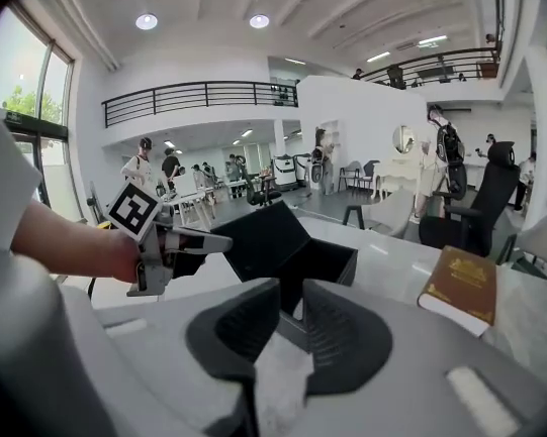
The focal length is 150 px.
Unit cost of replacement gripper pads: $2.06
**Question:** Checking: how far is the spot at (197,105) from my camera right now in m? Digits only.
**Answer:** 3.54

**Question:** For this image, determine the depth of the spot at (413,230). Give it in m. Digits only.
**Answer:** 1.83

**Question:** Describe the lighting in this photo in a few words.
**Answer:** Bright, with daylight and ceiling lights.

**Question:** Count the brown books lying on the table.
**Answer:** Just one.

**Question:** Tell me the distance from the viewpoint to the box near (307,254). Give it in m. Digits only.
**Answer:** 0.37

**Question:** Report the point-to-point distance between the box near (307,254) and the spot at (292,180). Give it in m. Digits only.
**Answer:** 4.43

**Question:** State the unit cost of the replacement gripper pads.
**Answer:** The replacement gripper pads cost $2.06 each.

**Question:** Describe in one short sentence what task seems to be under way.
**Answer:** Someone appears to be using hand-held grippers to open or handle a black box on a table.

